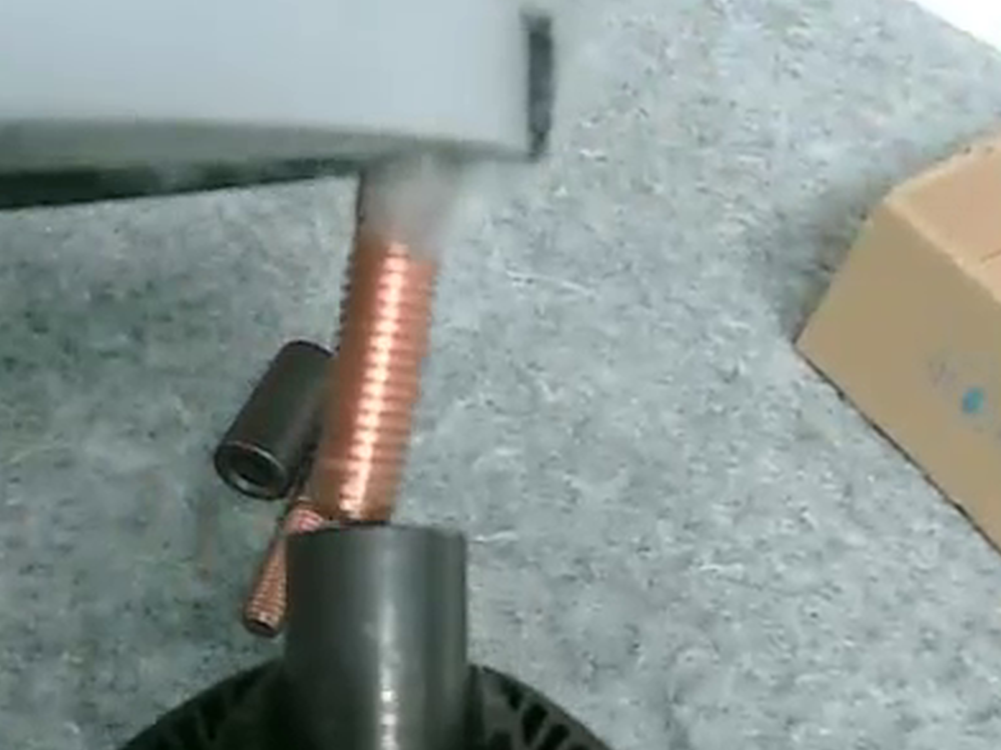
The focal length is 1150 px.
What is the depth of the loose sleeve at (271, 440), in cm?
26.0
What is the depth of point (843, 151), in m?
0.359
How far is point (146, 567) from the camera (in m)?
0.230
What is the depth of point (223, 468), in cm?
24.1
